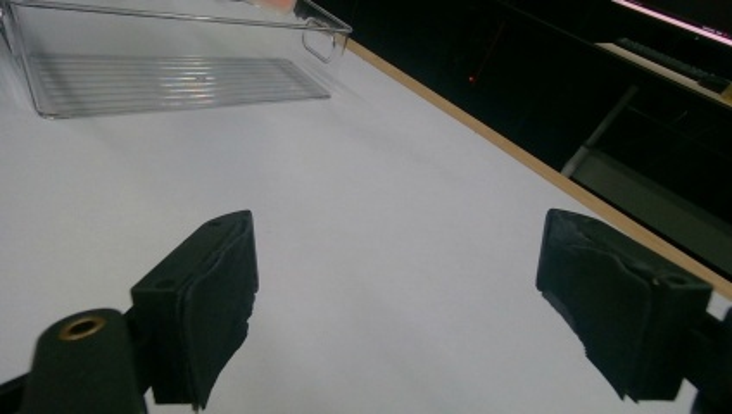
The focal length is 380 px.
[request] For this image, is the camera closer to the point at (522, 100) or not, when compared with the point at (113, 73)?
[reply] no
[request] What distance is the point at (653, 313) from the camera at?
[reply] The point at (653, 313) has a depth from the camera of 6.0 cm.
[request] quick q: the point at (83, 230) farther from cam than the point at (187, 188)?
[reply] no
